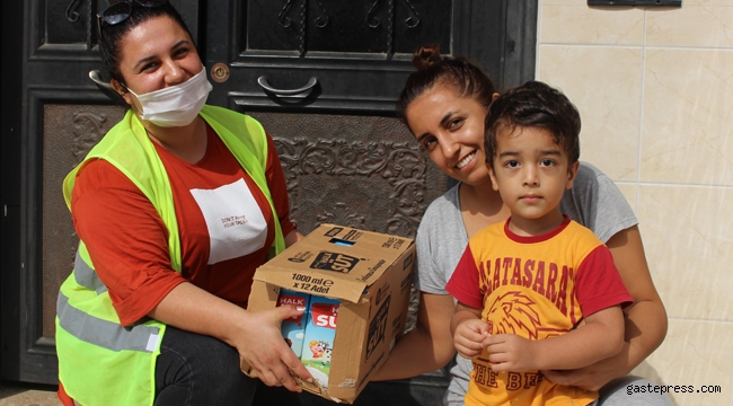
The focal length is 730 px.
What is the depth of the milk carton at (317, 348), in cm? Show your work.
Opposite edges: (337, 299), (324, 389)
Actual size ≈ 21.0 cm
Size in pixels = √((337 - 324)² + (389 - 299)²) = 91 px
Depth = focal length × actual size / size in pixels = 730 × 21.0 / 91 = 168.5 cm
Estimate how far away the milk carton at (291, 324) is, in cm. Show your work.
Opposite edges: (308, 294), (297, 357)
Actual size ≈ 15.0 cm
Size in pixels = √((308 - 297)² + (357 - 294)²) = 64 px
Depth = focal length × actual size / size in pixels = 730 × 15.0 / 64 = 171.1 cm
